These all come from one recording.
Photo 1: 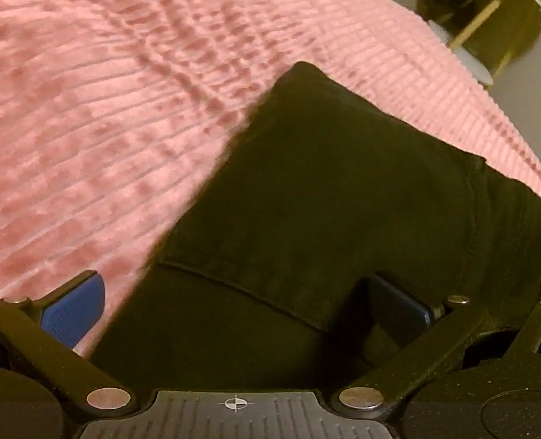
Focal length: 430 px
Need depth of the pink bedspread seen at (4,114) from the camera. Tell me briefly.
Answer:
Approximately 18.9 cm.
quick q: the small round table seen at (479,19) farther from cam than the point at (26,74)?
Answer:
Yes
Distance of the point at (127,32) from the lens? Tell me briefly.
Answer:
26.3 cm from the camera.
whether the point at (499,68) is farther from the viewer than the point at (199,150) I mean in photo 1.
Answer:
Yes
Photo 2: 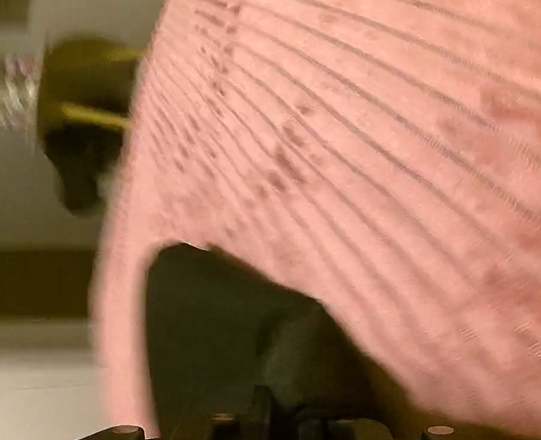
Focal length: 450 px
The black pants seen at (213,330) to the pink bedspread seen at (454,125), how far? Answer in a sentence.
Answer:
It's about 12.6 cm.
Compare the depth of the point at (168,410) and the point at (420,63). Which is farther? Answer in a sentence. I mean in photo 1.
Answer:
The more distant is the point at (420,63).
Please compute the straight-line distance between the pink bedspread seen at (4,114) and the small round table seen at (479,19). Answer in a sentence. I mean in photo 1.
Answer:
The distance is about 168.7 cm.
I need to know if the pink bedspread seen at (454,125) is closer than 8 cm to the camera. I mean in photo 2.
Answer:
No
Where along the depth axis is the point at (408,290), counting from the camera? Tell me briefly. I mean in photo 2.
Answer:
Looks like 13.1 cm.
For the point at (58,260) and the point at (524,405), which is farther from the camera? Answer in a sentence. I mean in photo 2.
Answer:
The point at (58,260), it's more distant.
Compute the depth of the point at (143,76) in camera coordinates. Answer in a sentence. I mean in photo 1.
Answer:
The point at (143,76) sits about 25.3 cm away.
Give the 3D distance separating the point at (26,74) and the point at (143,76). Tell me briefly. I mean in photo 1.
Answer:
Around 7.6 cm, point to point.
